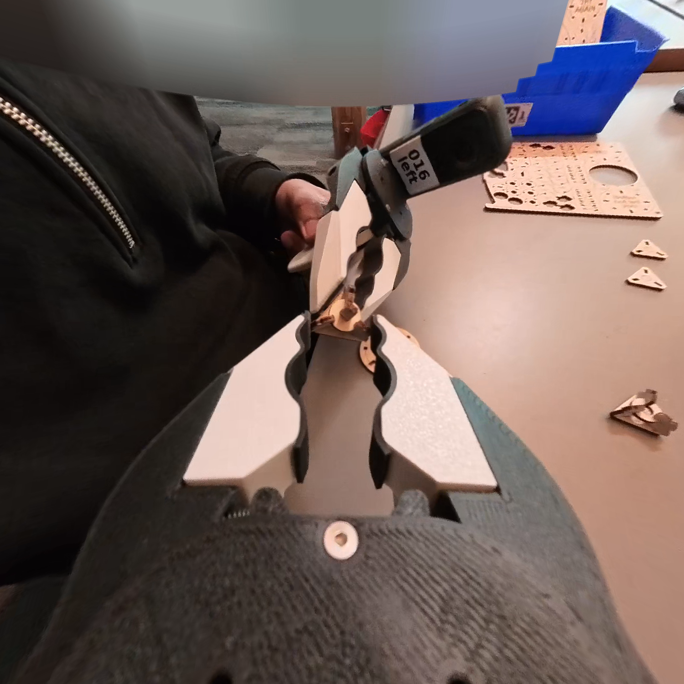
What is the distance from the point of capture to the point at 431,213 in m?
0.364

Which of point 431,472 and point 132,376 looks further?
point 132,376

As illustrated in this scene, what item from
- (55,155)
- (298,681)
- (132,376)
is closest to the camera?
(298,681)

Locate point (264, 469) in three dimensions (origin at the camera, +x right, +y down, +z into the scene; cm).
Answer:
(-1.8, 2.9, 6.5)

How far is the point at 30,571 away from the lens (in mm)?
156

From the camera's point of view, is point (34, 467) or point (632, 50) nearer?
point (34, 467)

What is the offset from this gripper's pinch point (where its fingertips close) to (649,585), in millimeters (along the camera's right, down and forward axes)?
(169, 149, 6)

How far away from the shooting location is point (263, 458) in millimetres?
67

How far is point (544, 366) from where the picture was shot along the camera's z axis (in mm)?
236

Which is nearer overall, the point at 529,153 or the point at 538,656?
the point at 538,656

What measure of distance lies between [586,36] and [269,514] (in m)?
0.772

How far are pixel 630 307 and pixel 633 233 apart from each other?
11.7 centimetres

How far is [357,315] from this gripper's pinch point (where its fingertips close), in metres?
0.009

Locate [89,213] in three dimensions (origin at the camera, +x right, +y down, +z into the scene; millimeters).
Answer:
(-141, -72, 160)

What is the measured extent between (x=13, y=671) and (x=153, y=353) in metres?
0.239

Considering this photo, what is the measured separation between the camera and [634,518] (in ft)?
0.575

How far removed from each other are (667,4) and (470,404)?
1305 mm

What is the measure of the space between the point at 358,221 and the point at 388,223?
0.045m

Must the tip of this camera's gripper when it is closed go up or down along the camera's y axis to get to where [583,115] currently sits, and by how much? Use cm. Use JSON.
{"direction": "up", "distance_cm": 31.6}

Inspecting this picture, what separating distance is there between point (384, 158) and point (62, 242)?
22.4cm

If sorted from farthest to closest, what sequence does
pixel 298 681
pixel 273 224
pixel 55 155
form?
pixel 273 224 > pixel 55 155 > pixel 298 681

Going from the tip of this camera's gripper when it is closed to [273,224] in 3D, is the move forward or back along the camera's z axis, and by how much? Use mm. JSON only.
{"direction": "forward", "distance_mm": 134}

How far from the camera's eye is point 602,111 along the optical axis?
0.411 metres

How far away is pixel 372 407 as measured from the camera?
22.9cm

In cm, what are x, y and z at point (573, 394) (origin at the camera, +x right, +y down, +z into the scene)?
(17.8, 4.1, 22.1)

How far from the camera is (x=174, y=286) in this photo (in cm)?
22.3

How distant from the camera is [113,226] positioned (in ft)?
0.575
